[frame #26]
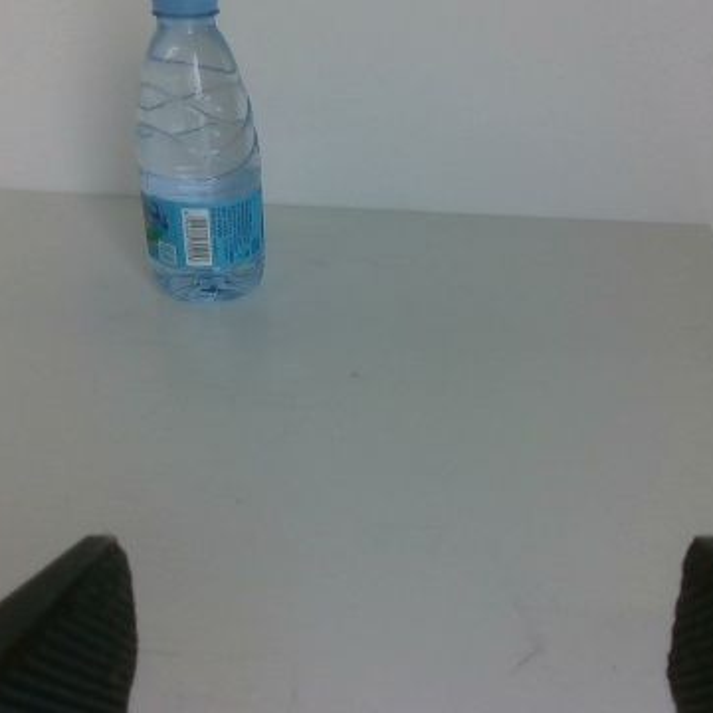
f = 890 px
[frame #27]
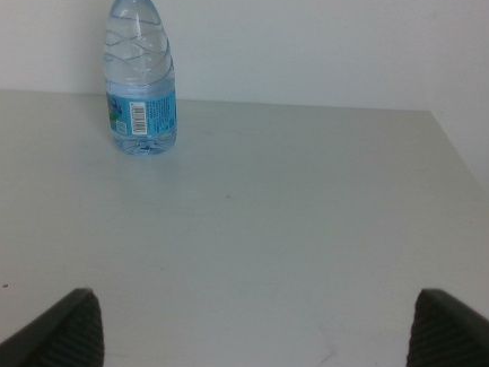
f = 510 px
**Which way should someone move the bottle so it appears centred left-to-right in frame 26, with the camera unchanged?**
right

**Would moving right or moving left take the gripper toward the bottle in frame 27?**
left

